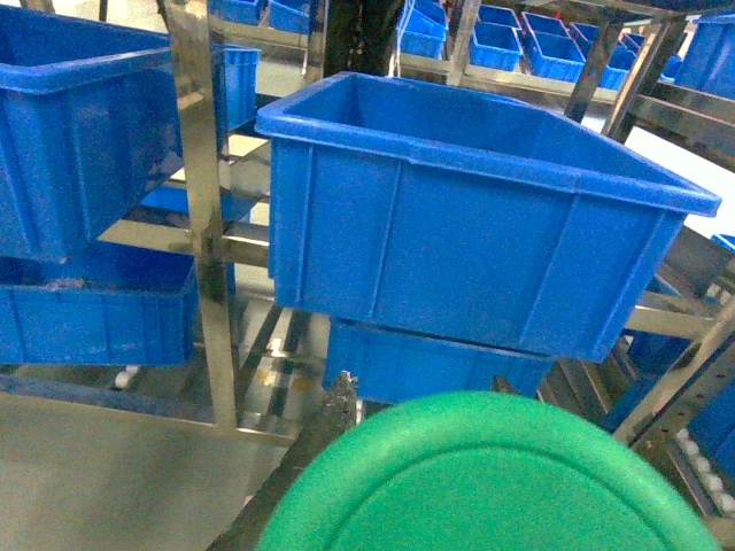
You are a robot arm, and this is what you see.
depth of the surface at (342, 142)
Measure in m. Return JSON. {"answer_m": 0.333}
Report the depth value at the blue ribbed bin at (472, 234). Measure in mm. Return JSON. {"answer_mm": 373}
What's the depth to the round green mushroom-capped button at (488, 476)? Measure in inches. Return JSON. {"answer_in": 2.8}
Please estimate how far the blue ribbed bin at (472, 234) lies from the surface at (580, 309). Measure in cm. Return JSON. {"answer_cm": 12.5}
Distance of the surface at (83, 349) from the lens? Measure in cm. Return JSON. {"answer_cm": 85.1}
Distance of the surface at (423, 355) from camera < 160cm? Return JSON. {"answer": true}
